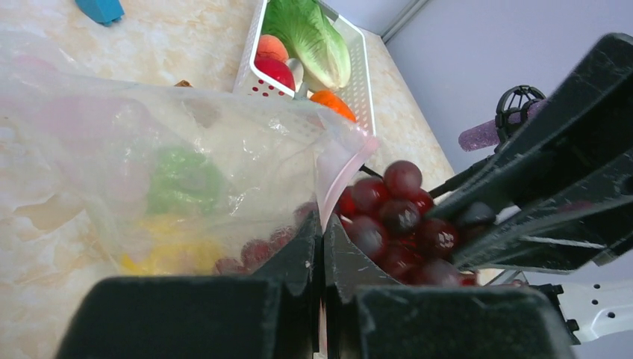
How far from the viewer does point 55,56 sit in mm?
326

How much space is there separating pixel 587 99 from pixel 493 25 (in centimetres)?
76.5

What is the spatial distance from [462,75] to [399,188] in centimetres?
78.5

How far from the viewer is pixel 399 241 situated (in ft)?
0.52

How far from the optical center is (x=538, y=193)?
17.9cm

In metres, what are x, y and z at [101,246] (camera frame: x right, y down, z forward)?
(-0.191, 0.058, 0.278)

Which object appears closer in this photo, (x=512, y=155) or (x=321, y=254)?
(x=321, y=254)

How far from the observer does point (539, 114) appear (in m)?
0.15

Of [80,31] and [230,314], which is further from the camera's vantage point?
[80,31]

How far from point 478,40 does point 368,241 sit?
2.730 feet

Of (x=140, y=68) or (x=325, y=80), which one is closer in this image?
(x=140, y=68)

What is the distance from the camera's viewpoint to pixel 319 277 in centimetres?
9.0

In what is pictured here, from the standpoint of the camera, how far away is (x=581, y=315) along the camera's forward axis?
0.41 m

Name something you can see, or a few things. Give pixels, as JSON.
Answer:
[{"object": "yellow lemon", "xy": [160, 250]}, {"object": "bag", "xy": [112, 150]}]

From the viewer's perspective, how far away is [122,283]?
0.111 feet

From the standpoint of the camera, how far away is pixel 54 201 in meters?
0.27

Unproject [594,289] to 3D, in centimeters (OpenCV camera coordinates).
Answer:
(35.3, 14.1, 41.2)

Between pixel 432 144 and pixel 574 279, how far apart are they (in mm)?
416
